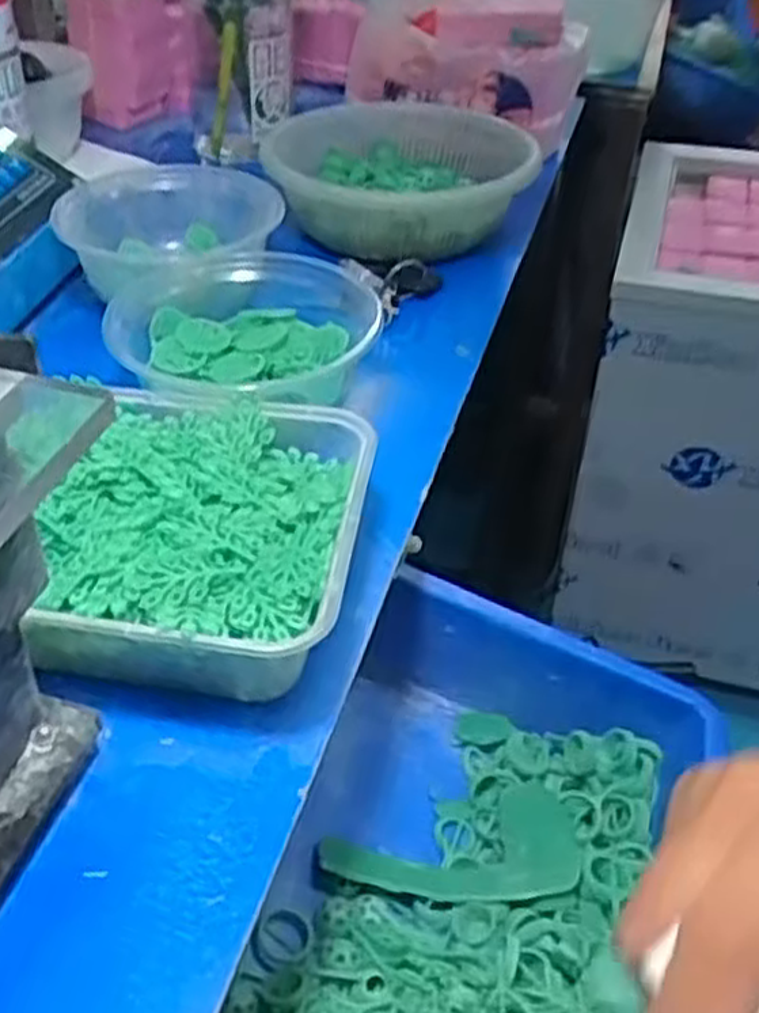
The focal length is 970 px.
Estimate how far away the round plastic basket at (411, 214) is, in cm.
69.5
